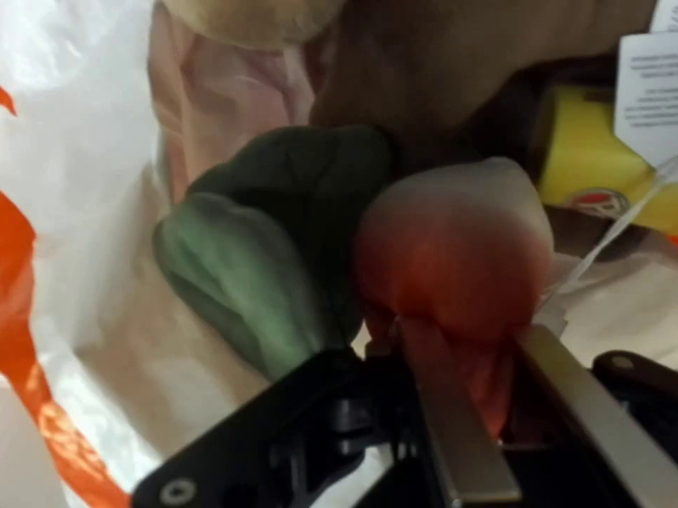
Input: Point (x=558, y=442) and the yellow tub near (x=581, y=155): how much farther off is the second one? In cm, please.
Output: 6.3
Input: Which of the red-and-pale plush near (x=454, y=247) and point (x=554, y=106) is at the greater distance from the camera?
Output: point (x=554, y=106)
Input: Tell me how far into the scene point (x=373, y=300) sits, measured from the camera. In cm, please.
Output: 14.0
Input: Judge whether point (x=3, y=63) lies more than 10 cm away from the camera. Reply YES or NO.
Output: YES
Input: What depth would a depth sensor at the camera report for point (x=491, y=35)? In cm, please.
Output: 15.8
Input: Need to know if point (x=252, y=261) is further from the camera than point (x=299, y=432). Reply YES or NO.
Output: YES
